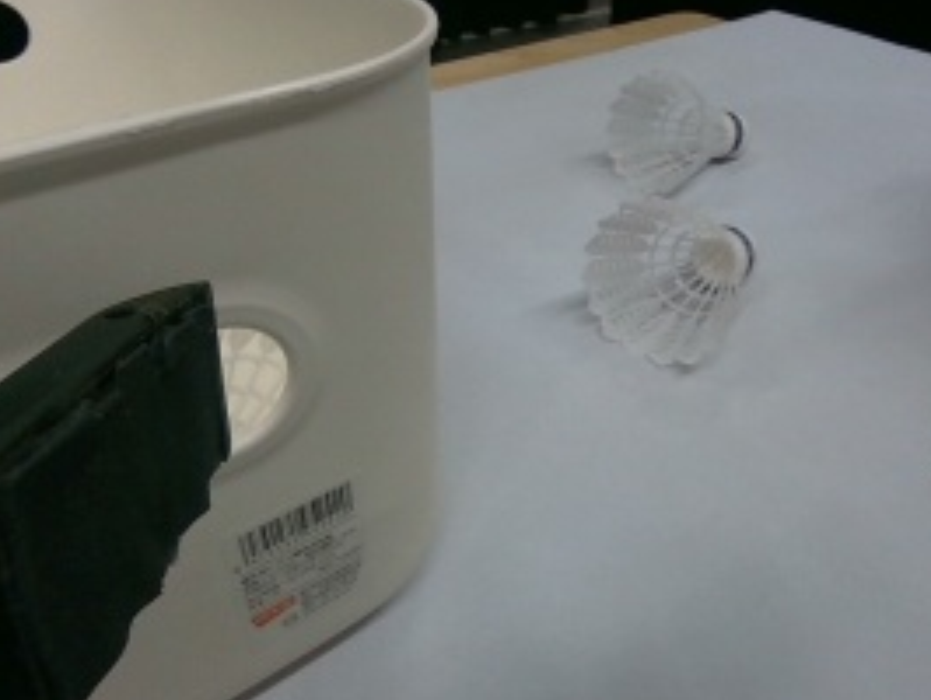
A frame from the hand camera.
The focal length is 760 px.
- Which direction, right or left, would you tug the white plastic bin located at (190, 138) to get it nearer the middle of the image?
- Right
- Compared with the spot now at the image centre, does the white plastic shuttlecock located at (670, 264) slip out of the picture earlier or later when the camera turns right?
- Later
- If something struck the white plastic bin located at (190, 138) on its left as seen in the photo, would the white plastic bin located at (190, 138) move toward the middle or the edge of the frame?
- The middle
